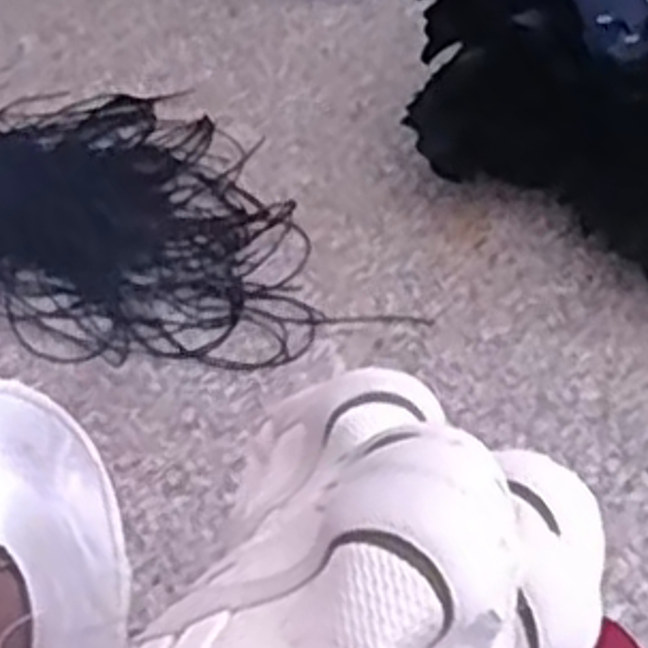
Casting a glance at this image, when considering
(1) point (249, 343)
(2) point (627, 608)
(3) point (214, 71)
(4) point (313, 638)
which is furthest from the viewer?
(3) point (214, 71)

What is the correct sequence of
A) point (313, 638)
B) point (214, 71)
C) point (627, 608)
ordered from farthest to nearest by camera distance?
point (214, 71), point (627, 608), point (313, 638)

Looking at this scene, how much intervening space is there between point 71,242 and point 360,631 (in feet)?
2.881

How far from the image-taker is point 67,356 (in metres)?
1.173

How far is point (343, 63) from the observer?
1366mm

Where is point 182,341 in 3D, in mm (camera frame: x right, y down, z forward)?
(-131, 16, 1159)

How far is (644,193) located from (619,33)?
154 millimetres

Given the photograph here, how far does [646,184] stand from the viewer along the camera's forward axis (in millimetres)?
1072

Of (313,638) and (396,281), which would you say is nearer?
(313,638)

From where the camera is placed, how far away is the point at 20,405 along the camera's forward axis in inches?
22.22

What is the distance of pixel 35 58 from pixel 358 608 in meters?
1.151

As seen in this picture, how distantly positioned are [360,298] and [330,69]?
0.322 metres

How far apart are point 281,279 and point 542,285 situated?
24.7cm

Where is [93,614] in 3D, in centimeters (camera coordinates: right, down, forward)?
(-9.6, 12.1, 51.9)

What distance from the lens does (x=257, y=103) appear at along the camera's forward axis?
132.9 cm

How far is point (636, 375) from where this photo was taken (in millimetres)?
1089

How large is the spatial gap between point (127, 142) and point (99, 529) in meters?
0.817

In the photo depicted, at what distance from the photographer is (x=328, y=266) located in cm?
118.9

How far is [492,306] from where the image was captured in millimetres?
1148

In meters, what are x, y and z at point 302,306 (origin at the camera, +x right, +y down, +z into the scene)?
(-0.020, -0.016, 1.170)

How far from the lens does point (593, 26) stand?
3.570 feet

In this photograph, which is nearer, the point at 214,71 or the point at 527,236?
the point at 527,236

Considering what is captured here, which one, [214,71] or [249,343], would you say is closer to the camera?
[249,343]
